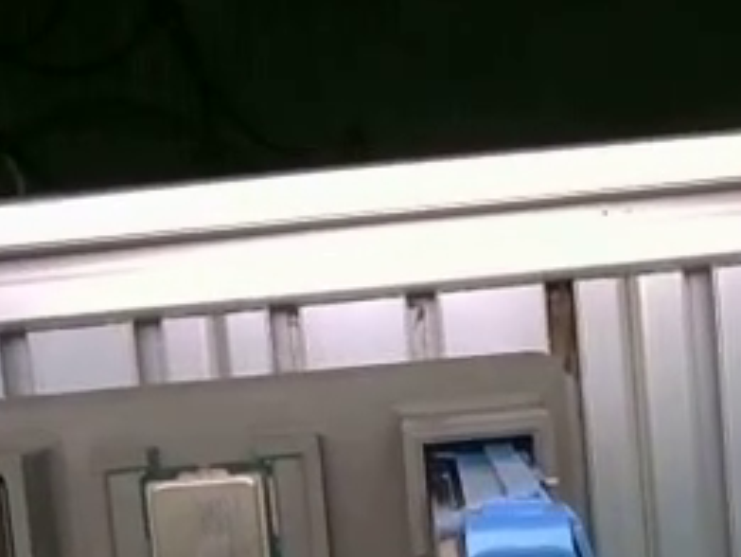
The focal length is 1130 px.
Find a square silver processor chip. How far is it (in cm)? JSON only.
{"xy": [208, 512], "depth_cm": 30.8}
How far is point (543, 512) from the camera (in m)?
0.174
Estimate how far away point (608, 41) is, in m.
1.127
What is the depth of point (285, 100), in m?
1.136
